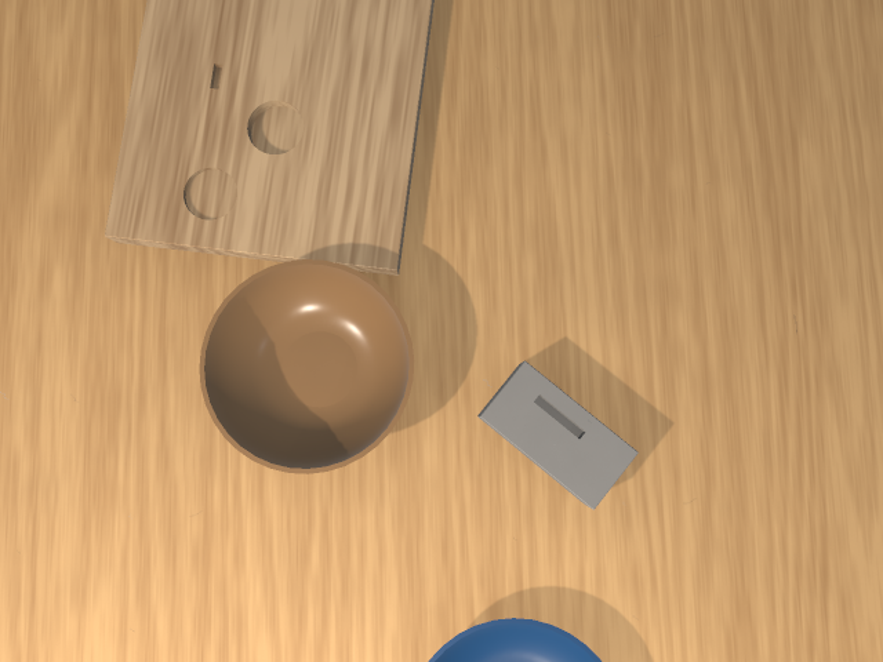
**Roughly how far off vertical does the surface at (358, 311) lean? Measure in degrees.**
45

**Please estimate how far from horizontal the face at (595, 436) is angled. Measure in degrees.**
0

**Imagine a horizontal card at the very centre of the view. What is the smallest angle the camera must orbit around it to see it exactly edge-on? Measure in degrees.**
83

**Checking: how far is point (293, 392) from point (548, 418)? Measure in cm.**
17

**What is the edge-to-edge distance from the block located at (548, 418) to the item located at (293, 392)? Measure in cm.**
5

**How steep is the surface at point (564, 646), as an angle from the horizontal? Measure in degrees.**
50

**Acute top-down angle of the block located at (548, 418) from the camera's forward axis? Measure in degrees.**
48

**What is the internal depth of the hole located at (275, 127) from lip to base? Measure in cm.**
1

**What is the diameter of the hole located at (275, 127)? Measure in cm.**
4

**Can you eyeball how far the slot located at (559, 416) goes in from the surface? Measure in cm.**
1

